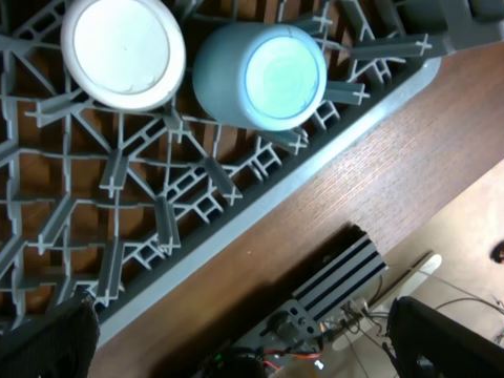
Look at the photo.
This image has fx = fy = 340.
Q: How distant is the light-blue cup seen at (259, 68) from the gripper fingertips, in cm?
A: 13.3 cm
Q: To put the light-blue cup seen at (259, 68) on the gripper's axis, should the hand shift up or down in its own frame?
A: up
